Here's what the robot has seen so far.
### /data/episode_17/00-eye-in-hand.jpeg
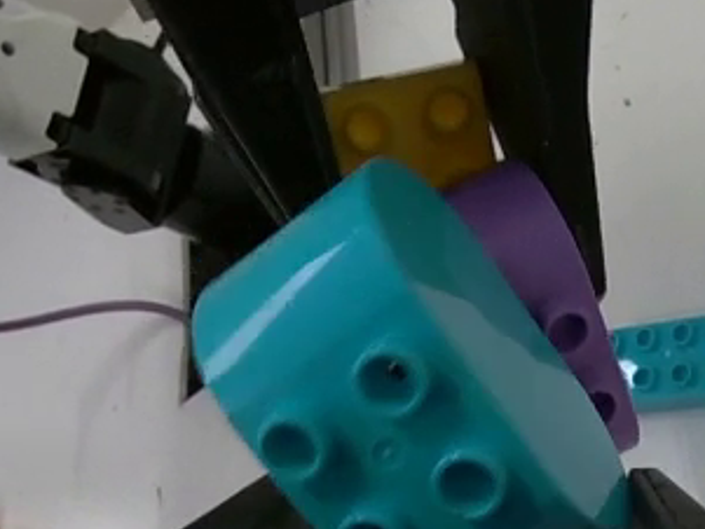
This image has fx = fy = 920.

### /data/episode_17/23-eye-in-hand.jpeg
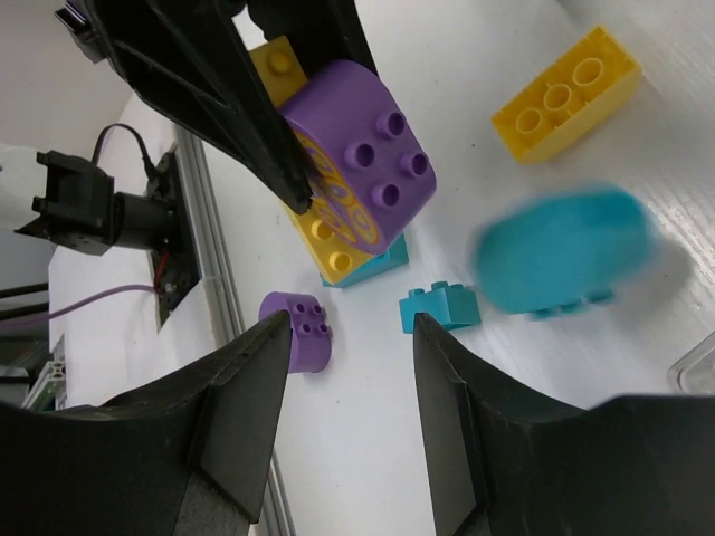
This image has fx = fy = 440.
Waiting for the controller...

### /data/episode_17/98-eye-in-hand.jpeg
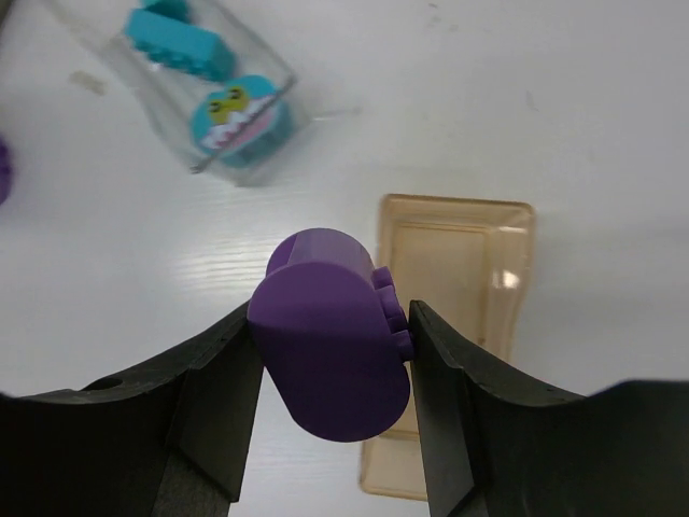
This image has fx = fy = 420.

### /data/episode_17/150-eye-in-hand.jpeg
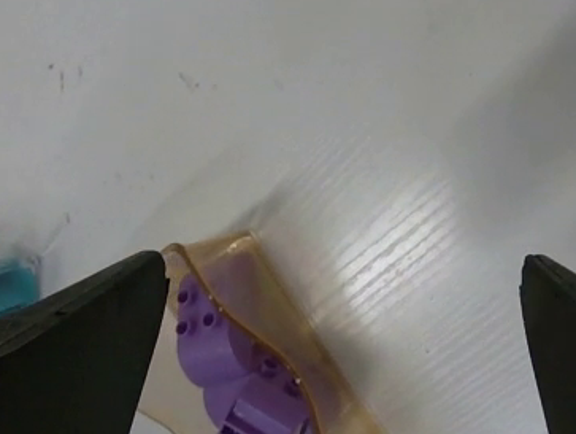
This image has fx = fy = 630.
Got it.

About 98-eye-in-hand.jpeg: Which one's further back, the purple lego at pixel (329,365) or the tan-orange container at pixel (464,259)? The tan-orange container is deeper.
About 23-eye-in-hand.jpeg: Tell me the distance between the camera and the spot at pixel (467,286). Roughly 25.2 centimetres.
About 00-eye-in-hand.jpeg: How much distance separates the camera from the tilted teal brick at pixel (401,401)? It's 10.9 centimetres away.
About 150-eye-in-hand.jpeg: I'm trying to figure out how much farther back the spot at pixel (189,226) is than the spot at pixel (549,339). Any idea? 23.0 centimetres.
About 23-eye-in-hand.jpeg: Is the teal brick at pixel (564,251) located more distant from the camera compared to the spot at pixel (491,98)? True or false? false
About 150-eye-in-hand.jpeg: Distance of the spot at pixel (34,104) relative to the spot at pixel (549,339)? Best guess: 34.7 centimetres.
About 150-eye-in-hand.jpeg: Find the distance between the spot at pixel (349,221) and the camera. Its depth is about 31.0 centimetres.
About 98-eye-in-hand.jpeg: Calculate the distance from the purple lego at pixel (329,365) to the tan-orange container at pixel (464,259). Around 17.9 centimetres.
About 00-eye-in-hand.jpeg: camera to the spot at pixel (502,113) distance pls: Its depth is about 17.9 centimetres.
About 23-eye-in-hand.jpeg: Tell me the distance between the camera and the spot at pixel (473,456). 6.4 centimetres or so.
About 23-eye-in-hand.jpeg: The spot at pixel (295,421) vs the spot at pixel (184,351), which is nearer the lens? Pretty sure it's the spot at pixel (295,421).
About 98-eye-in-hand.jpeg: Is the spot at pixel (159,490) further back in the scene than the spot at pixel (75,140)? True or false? false
